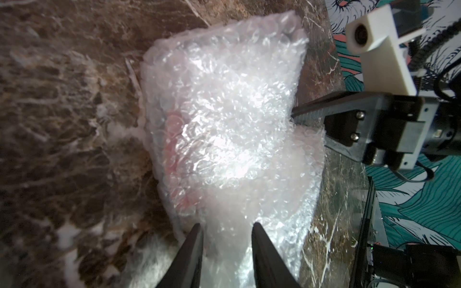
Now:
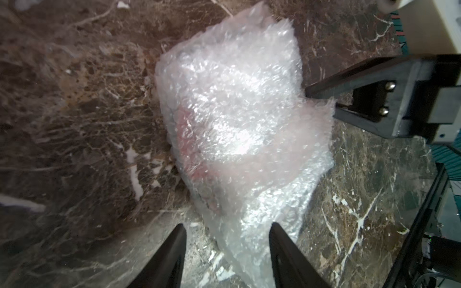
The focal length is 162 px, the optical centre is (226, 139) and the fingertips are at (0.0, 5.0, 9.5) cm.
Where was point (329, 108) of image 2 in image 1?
[319, 137]
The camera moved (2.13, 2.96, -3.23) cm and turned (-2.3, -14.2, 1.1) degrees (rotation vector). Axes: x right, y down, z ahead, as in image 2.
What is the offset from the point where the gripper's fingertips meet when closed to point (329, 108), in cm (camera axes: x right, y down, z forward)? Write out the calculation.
In image 1: (319, 137)
Lens distortion: small
Without the rotation = (319, 137) rotated by (2.3, 14.2, -1.1) degrees = (383, 127)
Parallax in x = 383 - 329 = 54 px
Pixels from centre = 383 - 226 = 157 px
Depth = (focal length · move right - pixels from centre · move ahead) / parallax = (162 · 2.13 - 157 · (-3.23)) / 54 = (345.06 - (-507.11)) / 54 = 852.17 / 54 = 15.8 cm
Right of the camera = (x - centre x) · depth / focal length = (329 - 226) · 15.8 / 162 = 10.0 cm
Down from the camera = (y - centre y) · depth / focal length = (108 - 139) · 15.8 / 162 = -3.0 cm
Offset = (right, down, depth) - fingertips = (10.0, -3.0, 15.8) - (0.0, 5.0, 9.5) = (10.0, -8.0, 6.3) cm
Between the fingers? no
